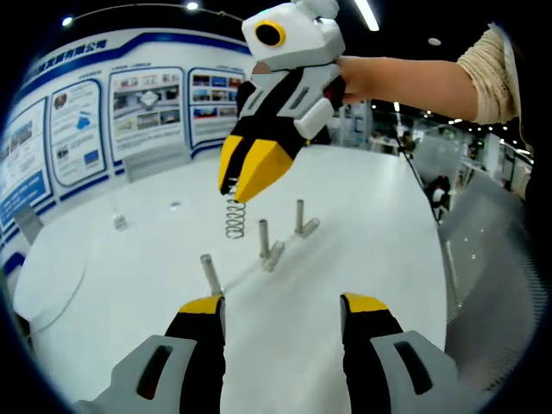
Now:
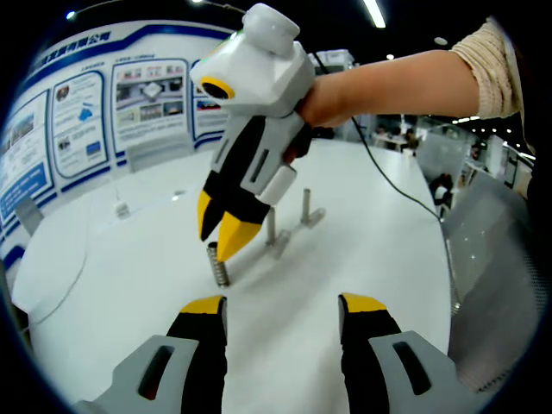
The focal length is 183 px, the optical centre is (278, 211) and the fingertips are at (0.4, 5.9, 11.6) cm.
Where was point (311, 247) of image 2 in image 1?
[305, 257]
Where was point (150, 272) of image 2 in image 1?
[147, 282]
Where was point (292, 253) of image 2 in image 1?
[286, 264]
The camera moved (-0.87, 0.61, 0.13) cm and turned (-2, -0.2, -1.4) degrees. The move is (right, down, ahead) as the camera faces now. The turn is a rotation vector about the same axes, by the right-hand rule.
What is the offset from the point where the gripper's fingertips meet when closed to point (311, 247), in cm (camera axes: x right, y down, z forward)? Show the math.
Match in image 1: (305, 257)
Lens distortion: small
With the camera's turn undone = (305, 257) rotated by (2, 0.2, 1.4) degrees = (304, 251)
Parallax in x = 304 - 311 = -7 px, too small to triangulate
Estimated depth ≈ 25.5 cm
Right of the camera = (x - centre x) · depth / focal length = (311 - 278) · 25.5 / 183 = 4.6 cm
Down from the camera = (y - centre y) · depth / focal length = (247 - 211) · 25.5 / 183 = 5.0 cm
Offset = (right, down, depth) - fingertips = (4.6, 5.0, 25.5) - (0.4, 5.9, 11.6) = (4.2, -0.9, 13.9) cm
Between the fingers? no
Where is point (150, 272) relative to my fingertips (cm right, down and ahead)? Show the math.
Match in image 1: (147, 282)
Lens distortion: too large to triangulate
Estimated depth ≈ 19.6 cm
Right of the camera ≈ -17.6 cm
Down from the camera ≈ 8.3 cm
Offset = (right, down, depth) - fingertips = (-17.6, 8.3, 19.6) - (0.4, 5.9, 11.6) = (-18.0, 2.4, 8.0) cm
Between the fingers? no
